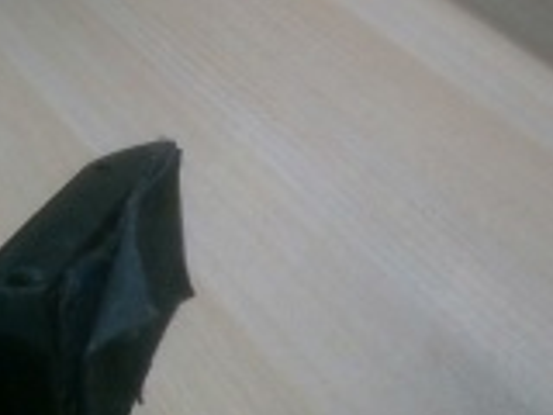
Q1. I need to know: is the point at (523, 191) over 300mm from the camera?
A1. Nope

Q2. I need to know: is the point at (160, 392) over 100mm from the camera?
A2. Yep

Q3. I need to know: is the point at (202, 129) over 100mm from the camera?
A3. Yep

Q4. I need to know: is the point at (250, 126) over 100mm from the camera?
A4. Yep

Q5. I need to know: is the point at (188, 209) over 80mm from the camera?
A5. Yep

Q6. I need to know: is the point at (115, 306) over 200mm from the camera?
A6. Nope

